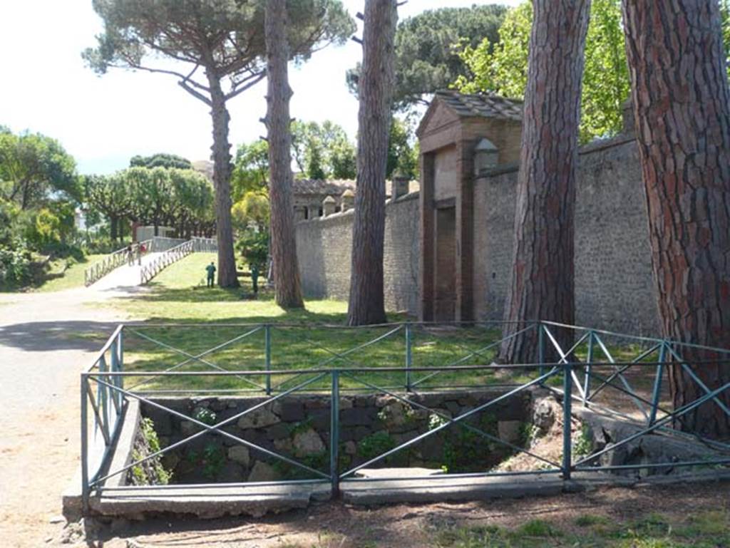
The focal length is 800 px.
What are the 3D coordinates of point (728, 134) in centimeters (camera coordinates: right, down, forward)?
(290, -111, 638)

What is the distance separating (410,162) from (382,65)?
3220 cm

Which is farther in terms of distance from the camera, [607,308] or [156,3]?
[156,3]

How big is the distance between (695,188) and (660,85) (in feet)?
2.84

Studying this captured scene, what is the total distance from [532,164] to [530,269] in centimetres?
134

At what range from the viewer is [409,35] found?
38219 mm

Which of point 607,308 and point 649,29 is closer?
point 649,29

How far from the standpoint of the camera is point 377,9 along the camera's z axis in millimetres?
15078

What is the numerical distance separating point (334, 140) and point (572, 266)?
49.2 metres

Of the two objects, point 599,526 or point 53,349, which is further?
point 53,349

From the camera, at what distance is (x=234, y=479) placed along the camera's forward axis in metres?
7.96

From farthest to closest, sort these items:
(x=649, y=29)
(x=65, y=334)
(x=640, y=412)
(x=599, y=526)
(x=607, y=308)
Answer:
(x=65, y=334) > (x=607, y=308) > (x=640, y=412) > (x=649, y=29) > (x=599, y=526)

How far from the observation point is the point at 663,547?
414cm

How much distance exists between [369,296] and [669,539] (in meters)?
11.5

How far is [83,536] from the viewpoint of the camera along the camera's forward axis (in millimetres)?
4965

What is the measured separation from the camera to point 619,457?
6.56 metres

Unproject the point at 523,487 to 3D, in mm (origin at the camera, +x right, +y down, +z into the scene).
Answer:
(1041, 1403, 5254)

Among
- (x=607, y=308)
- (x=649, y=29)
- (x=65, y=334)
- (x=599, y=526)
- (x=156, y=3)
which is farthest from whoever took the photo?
(x=156, y=3)

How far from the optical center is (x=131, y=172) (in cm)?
6188

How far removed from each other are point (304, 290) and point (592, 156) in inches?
761

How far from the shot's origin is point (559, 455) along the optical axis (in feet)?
23.8

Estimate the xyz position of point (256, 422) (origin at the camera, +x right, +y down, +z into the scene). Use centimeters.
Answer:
(-113, 156, 838)

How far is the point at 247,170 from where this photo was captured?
55000mm
